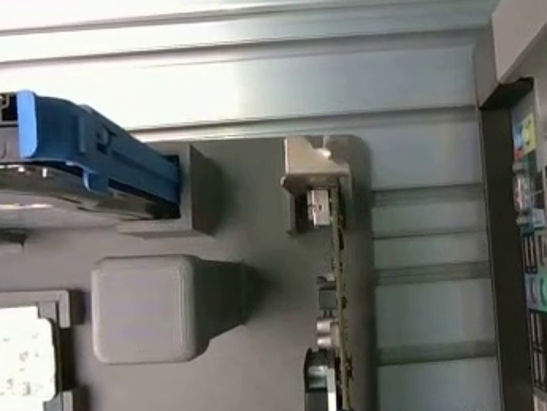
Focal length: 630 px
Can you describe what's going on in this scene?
Computer-like parts are set out on a dark grey surface bordered by ridged, silvery metal. A part in a blue frame is held in a grey holder at the left, and a thin circuit board with a metal bracket stands on edge near the middle. There is also a plain grey block-like piece, a white item in a grey holder at the lower left, and more electronics along the right edge.

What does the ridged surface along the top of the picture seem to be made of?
Silvery metal, probably aluminum

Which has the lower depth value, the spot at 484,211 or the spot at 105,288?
The spot at 105,288.

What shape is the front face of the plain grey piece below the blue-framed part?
It is roughly square with rounded corners.

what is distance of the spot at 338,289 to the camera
22.5 centimeters.

